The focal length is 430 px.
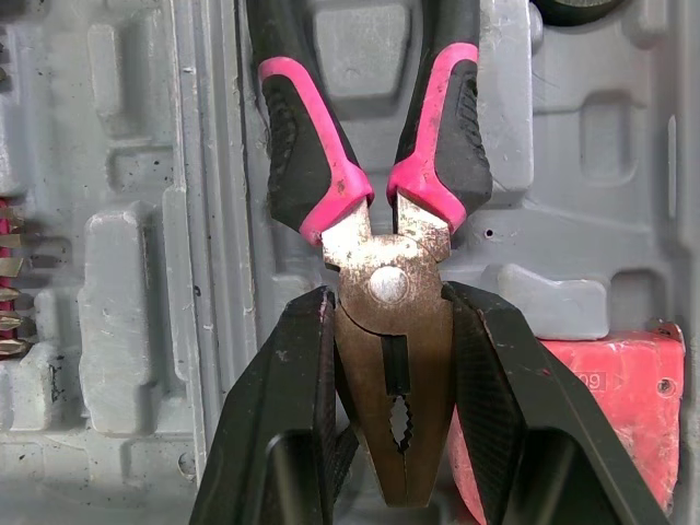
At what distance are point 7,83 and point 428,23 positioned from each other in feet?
0.415

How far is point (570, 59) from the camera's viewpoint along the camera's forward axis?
114mm

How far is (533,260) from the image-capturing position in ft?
0.384

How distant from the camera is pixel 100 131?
0.419ft

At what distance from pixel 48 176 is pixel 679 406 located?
0.618 feet

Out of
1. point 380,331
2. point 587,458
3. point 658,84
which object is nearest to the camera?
point 587,458

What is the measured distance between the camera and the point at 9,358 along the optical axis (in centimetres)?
12.6

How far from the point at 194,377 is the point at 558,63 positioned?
0.424 feet

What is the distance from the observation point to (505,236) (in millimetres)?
118

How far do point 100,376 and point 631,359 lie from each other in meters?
0.144

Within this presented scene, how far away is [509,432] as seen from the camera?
0.200 feet

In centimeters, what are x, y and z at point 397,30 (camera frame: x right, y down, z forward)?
(1.2, -6.3, 11.7)

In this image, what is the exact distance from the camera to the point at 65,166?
12.9 cm

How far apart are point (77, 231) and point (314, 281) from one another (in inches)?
2.97

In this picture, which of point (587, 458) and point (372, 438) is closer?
point (587, 458)

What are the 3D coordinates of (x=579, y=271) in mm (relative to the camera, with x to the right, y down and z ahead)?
(60, 3, 116)

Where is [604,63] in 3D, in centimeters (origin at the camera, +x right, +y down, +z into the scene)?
(6.6, -5.2, 11.3)

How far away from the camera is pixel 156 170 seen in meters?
0.125

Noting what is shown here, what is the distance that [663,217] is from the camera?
11.1 cm

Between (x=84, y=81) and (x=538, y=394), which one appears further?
(x=84, y=81)

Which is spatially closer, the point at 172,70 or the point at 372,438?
the point at 372,438

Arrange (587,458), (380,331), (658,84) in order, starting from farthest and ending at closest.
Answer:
(658,84) > (380,331) > (587,458)

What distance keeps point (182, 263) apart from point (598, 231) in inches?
4.43
